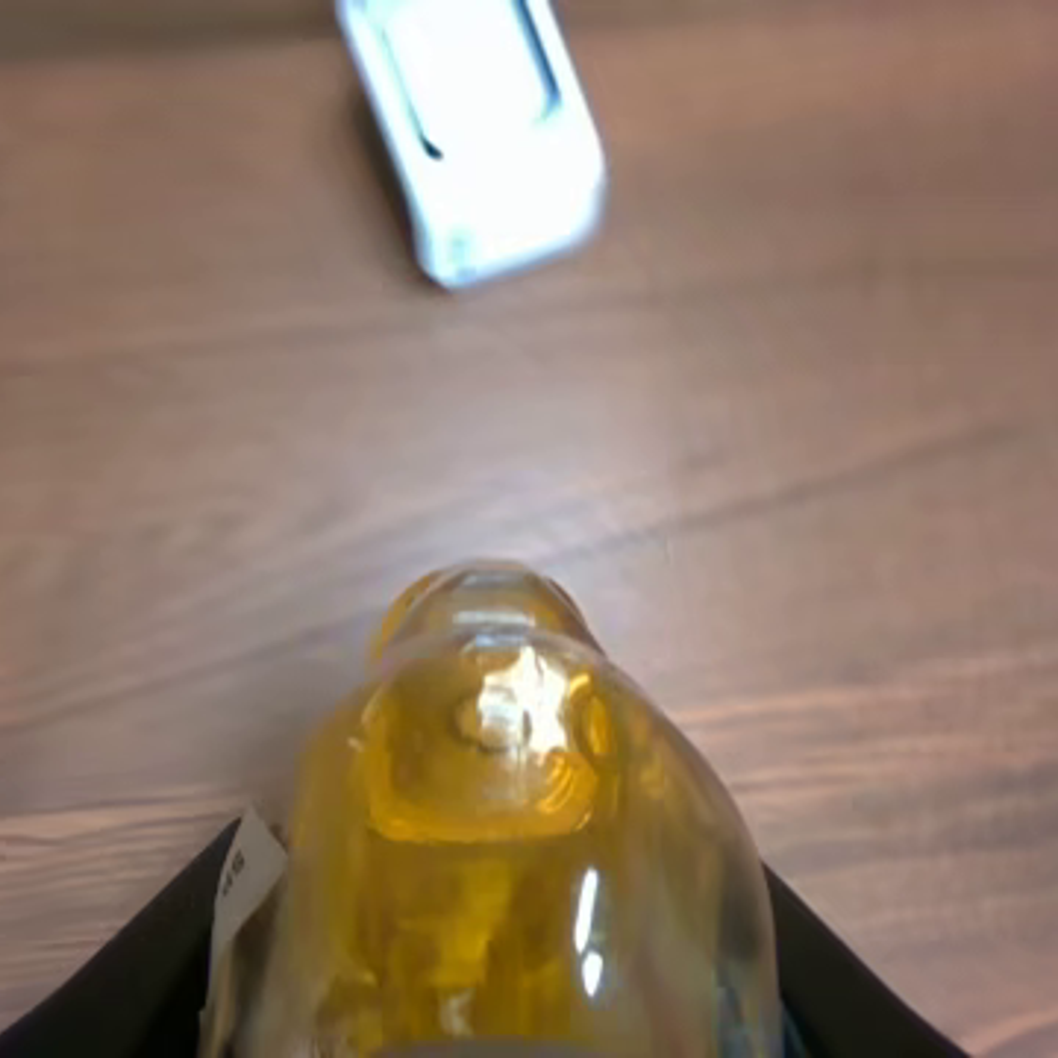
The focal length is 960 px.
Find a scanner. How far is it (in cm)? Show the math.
Pixel: (477, 133)
Endpoints: (382, 150), (581, 87)
Span in the image = √((581 - 382)² + (150 - 87)²) = 209 px
True span ≈ 9.6 cm
Depth = focal length · true span / span in the image = 960 · 9.6 / 209 = 44.1 cm
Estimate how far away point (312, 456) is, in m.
0.46
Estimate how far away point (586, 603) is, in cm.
46.1
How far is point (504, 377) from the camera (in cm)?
47.9
